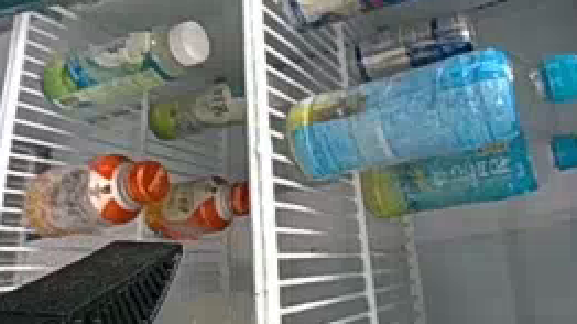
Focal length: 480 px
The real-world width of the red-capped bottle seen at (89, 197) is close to 5.5 cm.
